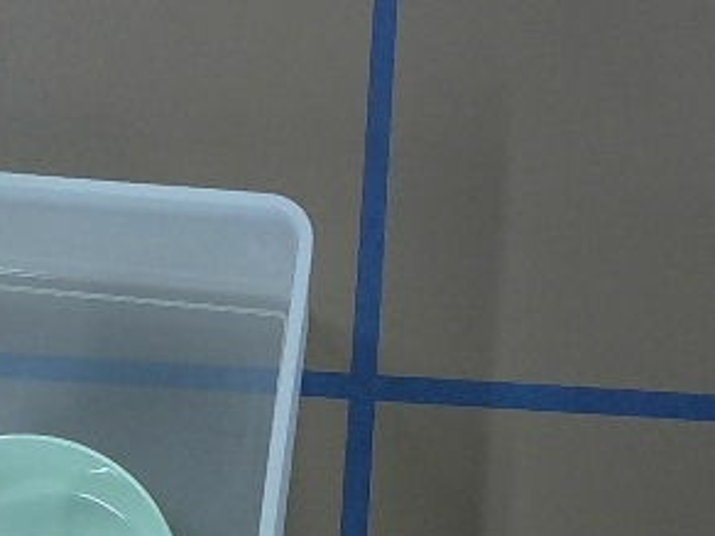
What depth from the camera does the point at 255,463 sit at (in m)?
0.426

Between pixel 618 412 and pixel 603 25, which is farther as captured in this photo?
pixel 603 25

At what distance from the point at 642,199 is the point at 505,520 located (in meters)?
0.134

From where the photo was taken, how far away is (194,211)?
0.361 meters

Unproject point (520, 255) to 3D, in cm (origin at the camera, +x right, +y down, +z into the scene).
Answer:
(6.3, -0.5, 44.2)

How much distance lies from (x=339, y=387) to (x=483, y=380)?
0.054 metres

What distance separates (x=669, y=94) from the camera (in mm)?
456

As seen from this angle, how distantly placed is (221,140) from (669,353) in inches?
7.58

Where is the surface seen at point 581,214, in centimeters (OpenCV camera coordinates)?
(8.7, -2.1, 44.4)

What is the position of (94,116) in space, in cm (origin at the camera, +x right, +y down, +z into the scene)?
(-10.8, -6.2, 46.3)

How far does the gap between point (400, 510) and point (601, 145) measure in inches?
6.37

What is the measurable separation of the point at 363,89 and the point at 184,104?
73 mm

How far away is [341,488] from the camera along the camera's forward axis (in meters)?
0.423

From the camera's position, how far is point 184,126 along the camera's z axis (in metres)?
0.461

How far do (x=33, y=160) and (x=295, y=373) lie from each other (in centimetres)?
18.5

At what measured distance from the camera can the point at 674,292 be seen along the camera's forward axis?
1.428ft

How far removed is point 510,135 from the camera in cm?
45.4

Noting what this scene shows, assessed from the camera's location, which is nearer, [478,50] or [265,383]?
[265,383]

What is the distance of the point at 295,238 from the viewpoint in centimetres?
35.7

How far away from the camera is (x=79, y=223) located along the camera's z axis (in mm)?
385
